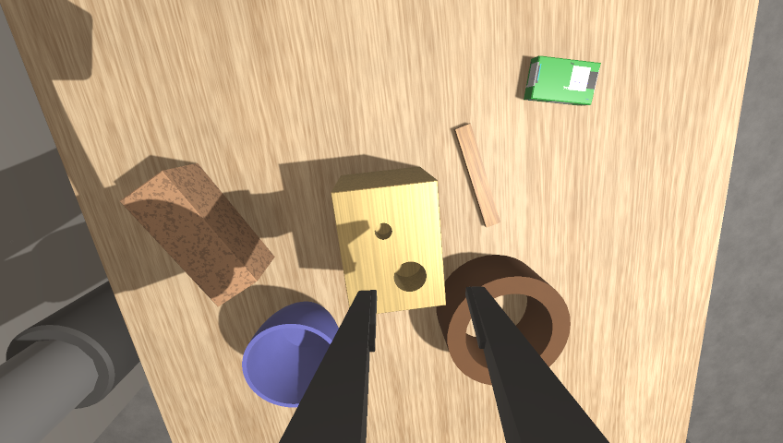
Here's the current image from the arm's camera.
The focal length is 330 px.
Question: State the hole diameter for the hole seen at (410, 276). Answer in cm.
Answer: 2 cm

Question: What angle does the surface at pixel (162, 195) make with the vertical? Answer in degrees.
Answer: 90°

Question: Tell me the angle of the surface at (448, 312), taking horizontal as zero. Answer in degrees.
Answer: 89°

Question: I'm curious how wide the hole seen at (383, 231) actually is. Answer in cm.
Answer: 1 cm

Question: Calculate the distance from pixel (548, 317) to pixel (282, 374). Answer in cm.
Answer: 24 cm

